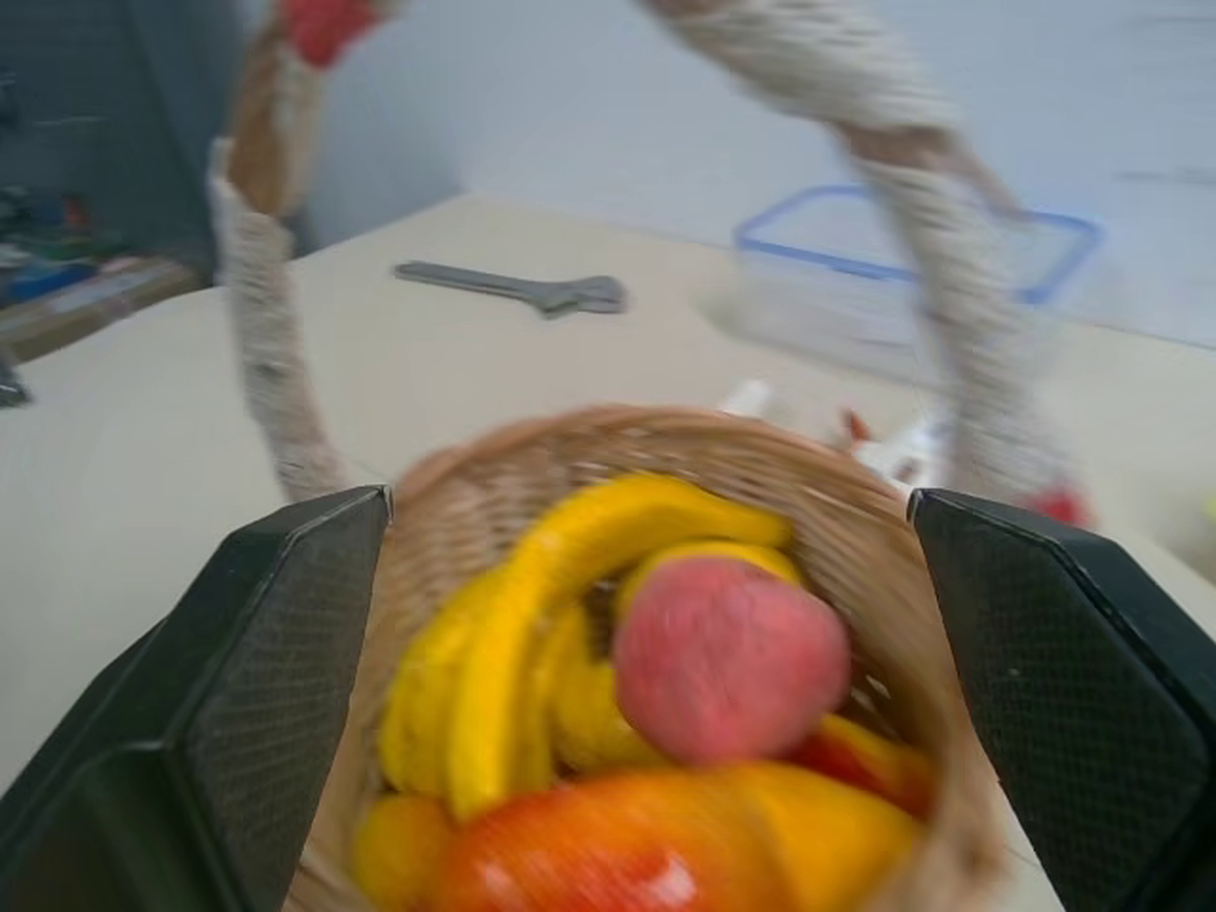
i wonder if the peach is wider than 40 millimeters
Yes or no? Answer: yes
